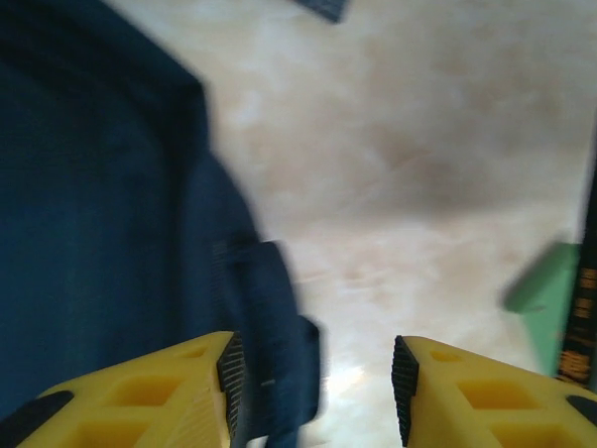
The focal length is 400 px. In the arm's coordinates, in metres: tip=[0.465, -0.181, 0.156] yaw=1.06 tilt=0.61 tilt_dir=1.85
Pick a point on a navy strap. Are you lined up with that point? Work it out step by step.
Navy strap: at (272, 317)
Spot straight below the gripper: (235, 285)
Offset right in the picture ≈ 0.015 m
Offset up in the picture ≈ -0.014 m
Picture right, in the arm's axes = (cos(yaw), sin(yaw)) = (cos(1.06), sin(1.06)) = (0.489, 0.872)
Picture up, in the arm's axes = (-sin(yaw), cos(yaw)) = (-0.872, 0.489)
Move = offset right * picture right + offset up * picture up = 0.015 * (0.489, 0.872) + (-0.014) * (-0.872, 0.489) = (0.020, 0.006) m
Goal = tip + move = (0.465, -0.181) + (0.020, 0.006) = (0.485, -0.175) m
Length of the move = sqrt(0.020^2 + 0.006^2) = 0.021 m
Lined up (within 0.02 m)? 0.021 >= 0.02, so no
